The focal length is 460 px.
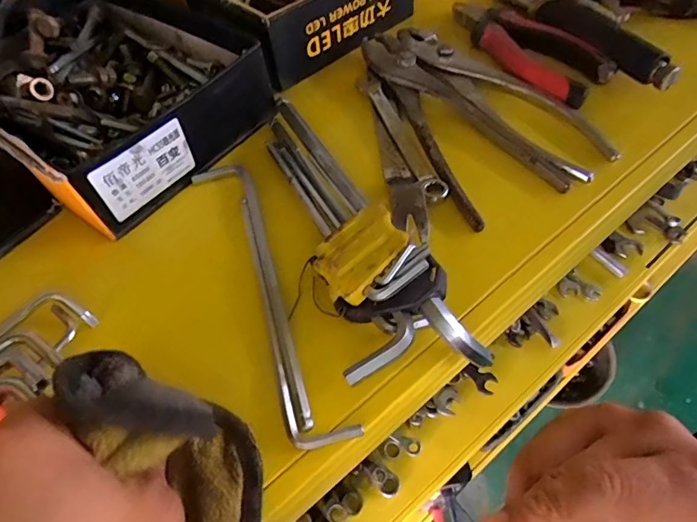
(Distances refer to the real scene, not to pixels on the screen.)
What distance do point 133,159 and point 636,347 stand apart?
5.816ft

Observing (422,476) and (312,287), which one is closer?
(312,287)

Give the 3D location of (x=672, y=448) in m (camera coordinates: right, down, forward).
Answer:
(0.130, 0.075, 0.179)

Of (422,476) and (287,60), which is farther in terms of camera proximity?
(422,476)

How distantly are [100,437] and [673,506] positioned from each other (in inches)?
8.14

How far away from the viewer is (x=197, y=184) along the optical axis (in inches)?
12.06

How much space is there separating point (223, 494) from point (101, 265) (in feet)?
0.53

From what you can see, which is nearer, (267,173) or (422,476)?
(267,173)

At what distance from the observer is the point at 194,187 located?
30.6 centimetres

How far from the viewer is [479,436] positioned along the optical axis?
27.71 inches

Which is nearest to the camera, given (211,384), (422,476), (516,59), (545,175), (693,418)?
(211,384)

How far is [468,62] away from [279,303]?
0.23m

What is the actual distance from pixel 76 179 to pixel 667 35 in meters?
0.46

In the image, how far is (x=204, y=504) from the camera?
191 mm

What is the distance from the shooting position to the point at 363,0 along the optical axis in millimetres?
356

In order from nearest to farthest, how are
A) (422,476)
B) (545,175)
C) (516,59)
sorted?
1. (545,175)
2. (516,59)
3. (422,476)

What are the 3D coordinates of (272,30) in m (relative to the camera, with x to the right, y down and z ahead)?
(-0.052, -0.159, 0.322)

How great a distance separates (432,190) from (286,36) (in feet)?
0.52

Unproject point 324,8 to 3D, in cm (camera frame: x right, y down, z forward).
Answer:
(-1.7, -18.5, 33.8)

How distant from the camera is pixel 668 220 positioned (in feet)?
2.81

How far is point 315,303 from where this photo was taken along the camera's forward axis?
0.24m

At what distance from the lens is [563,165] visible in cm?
28.0

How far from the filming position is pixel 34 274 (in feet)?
0.92
